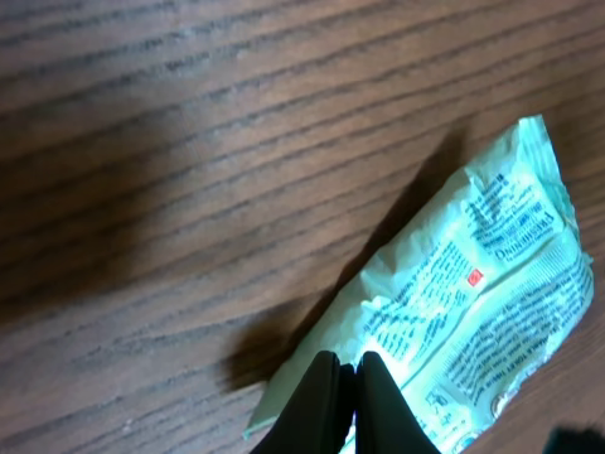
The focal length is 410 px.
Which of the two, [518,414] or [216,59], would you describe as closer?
[216,59]

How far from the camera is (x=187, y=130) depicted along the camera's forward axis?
0.104 m

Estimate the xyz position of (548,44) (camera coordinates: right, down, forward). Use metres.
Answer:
(0.094, -0.070, 0.148)

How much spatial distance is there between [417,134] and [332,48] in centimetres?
3.9

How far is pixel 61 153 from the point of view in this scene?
95 millimetres

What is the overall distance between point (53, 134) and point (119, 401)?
68 mm

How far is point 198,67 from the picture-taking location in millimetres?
102

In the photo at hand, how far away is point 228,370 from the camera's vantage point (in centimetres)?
12.2

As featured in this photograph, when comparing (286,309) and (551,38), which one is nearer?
(286,309)

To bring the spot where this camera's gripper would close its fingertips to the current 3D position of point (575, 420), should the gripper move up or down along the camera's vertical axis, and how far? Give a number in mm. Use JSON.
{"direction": "down", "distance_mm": 75}

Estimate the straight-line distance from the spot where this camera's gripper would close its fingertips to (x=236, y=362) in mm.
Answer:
39

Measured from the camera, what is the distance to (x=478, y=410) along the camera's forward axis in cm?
12.6

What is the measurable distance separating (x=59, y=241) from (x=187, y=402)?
0.056 m

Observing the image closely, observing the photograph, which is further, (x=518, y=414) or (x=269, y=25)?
(x=518, y=414)

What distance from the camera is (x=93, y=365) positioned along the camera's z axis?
107 mm

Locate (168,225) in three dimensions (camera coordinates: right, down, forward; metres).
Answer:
(-0.033, 0.000, 0.107)

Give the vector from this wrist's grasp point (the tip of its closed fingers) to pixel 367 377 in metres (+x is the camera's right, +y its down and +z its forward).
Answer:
(0.004, -0.006, -0.019)

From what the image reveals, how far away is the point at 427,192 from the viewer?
0.451 feet

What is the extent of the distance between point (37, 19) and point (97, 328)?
0.069 m

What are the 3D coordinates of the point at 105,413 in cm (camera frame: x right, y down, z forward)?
(-5.1, 4.8, 11.0)

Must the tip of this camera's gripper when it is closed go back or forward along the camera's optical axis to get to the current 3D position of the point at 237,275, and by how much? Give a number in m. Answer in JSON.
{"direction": "forward", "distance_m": 0.022}

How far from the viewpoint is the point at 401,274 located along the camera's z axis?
0.358 ft

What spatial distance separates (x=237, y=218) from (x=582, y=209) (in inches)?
6.33

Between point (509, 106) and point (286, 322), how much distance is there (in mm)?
112

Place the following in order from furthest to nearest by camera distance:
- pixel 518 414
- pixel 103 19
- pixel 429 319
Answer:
pixel 518 414
pixel 429 319
pixel 103 19

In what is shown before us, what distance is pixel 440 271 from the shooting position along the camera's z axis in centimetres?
11.2

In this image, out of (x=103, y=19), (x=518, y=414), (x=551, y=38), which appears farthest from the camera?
(x=518, y=414)
